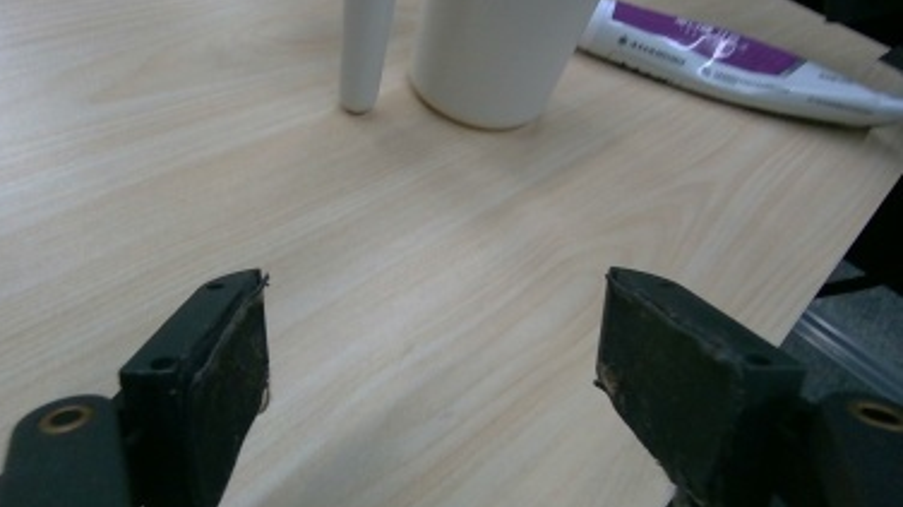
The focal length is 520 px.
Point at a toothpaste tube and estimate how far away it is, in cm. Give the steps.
Position in the image: (709, 61)
Edge pixels: (733, 102), (753, 42)
Size in the image = √((753 − 733)² + (102 − 42)²) = 63 px
Real size ≈ 3.5 cm
Depth = focal length × real size ÷ size in the image = 520 × 3.5 ÷ 63 = 28.9 cm
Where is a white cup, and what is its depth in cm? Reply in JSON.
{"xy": [505, 22], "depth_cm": 20.4}
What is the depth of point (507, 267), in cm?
19.4
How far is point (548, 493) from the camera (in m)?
0.144
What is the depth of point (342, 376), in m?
0.155
